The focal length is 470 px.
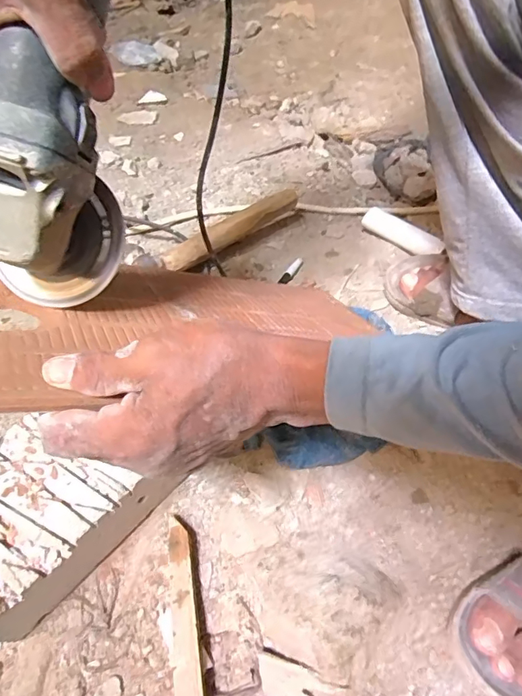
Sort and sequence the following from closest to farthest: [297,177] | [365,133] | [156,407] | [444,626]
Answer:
[156,407] → [444,626] → [297,177] → [365,133]

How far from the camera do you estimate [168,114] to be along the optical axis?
85.8cm

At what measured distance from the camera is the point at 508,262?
1.359 feet

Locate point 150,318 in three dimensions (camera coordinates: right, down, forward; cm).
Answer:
(-8.7, -2.3, 36.9)

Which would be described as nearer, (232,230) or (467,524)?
(467,524)

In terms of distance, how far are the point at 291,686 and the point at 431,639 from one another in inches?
4.54

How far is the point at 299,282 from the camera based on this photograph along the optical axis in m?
0.606

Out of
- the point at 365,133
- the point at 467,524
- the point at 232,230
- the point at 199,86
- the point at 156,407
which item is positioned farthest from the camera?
the point at 199,86

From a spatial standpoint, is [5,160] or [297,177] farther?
[297,177]

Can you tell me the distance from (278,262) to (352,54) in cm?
66.2

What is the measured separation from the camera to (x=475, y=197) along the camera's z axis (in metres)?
0.379

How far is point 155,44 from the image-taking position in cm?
109.5

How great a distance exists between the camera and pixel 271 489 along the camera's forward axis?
1.437 feet

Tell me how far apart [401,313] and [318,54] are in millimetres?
763

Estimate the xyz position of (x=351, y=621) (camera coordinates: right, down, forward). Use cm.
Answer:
(6.6, 20.0, 34.5)

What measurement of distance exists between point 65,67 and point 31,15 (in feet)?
0.080

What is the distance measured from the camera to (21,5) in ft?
0.743

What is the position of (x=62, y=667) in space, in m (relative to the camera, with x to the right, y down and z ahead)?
(-0.153, 0.246, 0.364)

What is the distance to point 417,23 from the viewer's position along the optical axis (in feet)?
1.019

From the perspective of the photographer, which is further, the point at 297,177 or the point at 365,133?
the point at 365,133

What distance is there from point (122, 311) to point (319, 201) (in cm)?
43.8

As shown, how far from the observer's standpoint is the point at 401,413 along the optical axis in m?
0.232

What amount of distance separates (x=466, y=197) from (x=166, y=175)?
0.515 metres
